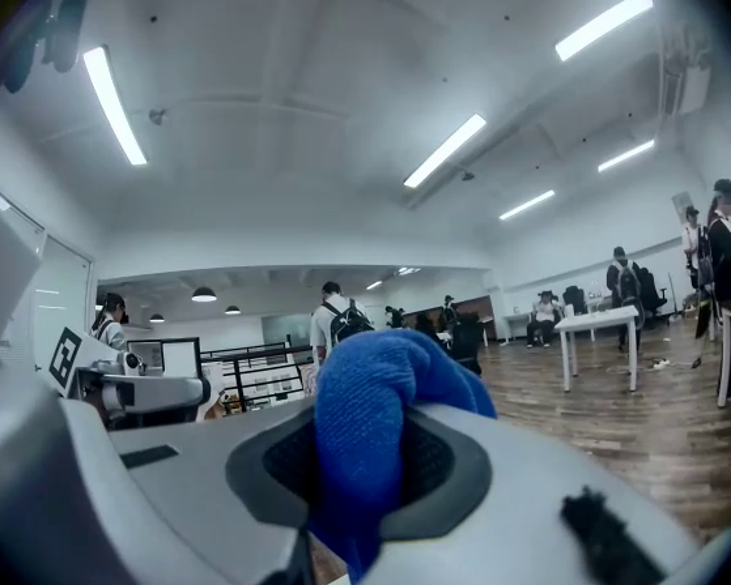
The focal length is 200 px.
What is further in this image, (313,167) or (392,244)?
(392,244)

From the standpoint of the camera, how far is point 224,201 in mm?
2388

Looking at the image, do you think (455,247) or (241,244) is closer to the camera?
(241,244)

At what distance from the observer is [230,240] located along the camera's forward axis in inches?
92.08

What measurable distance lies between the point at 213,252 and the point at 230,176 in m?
1.319

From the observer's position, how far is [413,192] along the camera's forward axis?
361.8 cm

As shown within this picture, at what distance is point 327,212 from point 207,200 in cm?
187.8

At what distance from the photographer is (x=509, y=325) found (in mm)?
4668

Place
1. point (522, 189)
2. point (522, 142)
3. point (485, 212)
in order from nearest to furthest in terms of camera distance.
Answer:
point (522, 142)
point (522, 189)
point (485, 212)

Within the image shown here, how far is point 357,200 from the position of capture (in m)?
3.448

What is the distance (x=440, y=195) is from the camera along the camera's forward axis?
3.686 meters

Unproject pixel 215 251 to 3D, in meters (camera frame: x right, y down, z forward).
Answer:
(-1.985, -0.554, 2.210)

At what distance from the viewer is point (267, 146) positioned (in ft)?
7.361

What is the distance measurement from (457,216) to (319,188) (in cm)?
328.2

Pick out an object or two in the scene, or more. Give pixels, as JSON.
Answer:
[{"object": "cloth", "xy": [368, 444]}]

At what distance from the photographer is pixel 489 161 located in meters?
2.717

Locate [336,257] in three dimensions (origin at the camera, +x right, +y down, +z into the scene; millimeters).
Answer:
(-443, -535, 2991)

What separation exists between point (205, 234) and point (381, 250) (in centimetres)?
272.7
